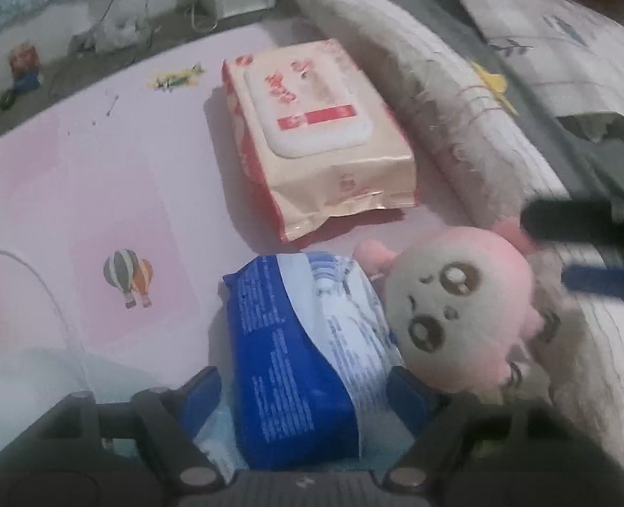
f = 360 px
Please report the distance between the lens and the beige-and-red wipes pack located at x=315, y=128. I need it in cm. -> That's 24 cm.
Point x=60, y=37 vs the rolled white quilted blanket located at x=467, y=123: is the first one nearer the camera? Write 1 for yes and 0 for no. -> 0
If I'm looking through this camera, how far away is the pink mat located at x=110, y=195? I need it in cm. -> Around 26 cm.
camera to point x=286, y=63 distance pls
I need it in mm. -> Maybe 265 mm.
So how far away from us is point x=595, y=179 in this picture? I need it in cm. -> The depth is 24 cm.
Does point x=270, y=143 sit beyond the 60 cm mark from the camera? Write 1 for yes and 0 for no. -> 0
